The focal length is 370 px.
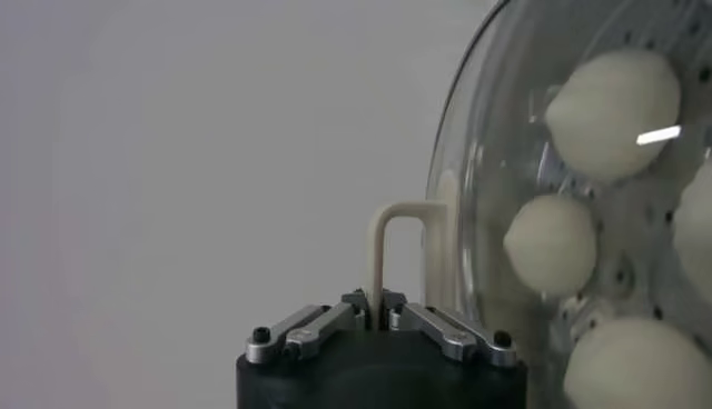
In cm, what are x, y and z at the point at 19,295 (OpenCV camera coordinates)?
(-46.8, 12.3, 50.1)

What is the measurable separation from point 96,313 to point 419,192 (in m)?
0.482

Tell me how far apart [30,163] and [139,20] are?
10.14 inches

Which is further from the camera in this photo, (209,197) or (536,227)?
(209,197)

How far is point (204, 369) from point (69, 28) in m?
0.521

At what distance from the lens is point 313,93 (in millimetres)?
521

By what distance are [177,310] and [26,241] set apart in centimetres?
23.7

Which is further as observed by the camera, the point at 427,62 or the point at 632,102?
the point at 427,62

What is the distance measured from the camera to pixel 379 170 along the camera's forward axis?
20.72 inches

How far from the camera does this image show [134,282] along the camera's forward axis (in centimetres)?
50.6

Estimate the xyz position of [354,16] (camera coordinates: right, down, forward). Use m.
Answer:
(-0.005, -0.273, 0.524)

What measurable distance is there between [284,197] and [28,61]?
417 millimetres

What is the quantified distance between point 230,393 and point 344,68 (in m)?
0.476

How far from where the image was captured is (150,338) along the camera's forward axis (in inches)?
19.63

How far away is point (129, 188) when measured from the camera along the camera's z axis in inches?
20.40

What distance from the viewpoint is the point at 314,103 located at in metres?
0.521

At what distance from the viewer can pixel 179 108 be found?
524 mm

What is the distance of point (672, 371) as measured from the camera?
0.168m

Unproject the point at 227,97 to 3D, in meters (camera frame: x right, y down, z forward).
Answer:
(-0.188, -0.157, 0.527)

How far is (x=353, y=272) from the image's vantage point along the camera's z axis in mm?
512

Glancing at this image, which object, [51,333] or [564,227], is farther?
[51,333]
